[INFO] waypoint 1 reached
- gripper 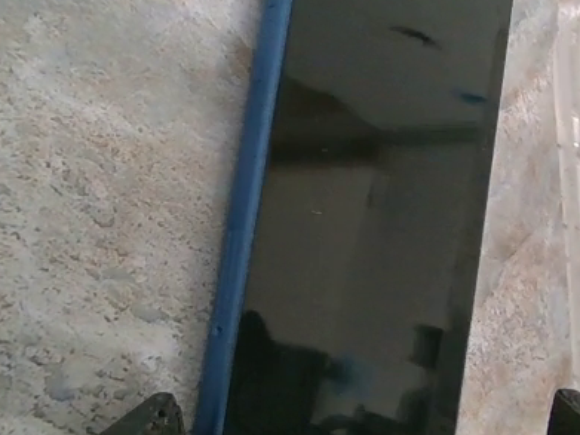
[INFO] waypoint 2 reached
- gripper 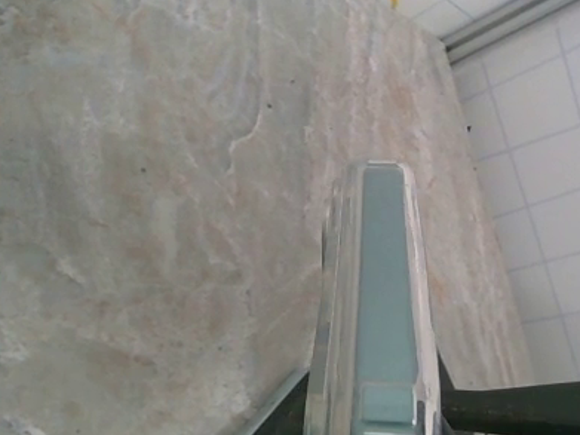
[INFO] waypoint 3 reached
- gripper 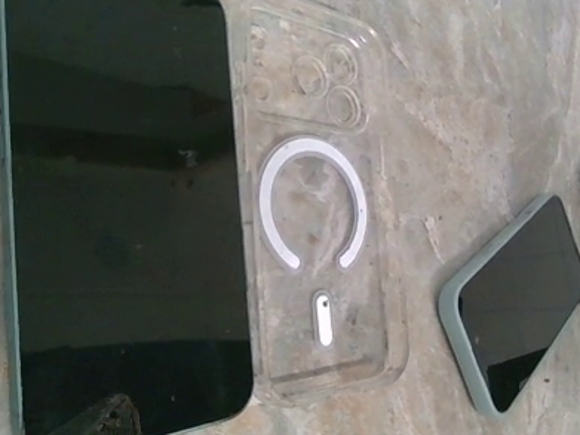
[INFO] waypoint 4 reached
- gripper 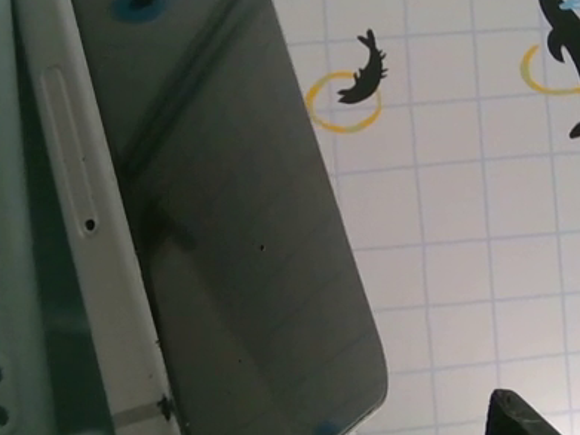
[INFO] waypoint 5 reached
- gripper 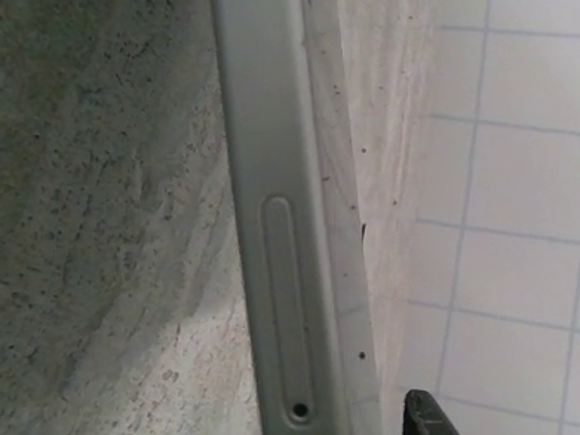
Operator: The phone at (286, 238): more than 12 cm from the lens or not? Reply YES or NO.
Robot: NO
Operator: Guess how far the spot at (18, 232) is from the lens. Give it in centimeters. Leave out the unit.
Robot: 7.7
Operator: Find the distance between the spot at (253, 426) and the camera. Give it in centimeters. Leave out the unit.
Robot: 15.6
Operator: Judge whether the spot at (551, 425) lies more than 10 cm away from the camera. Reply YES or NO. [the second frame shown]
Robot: YES
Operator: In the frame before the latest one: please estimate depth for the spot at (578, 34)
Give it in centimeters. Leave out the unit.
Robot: 61.5
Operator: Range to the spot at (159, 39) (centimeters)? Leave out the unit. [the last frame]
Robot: 9.8
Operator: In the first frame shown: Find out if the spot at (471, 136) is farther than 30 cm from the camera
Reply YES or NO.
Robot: NO
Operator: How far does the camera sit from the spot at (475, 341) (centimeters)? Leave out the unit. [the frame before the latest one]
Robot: 60.3
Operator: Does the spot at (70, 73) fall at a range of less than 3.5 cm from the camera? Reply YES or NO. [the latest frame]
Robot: NO
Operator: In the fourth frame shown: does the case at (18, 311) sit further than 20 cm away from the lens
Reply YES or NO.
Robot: NO
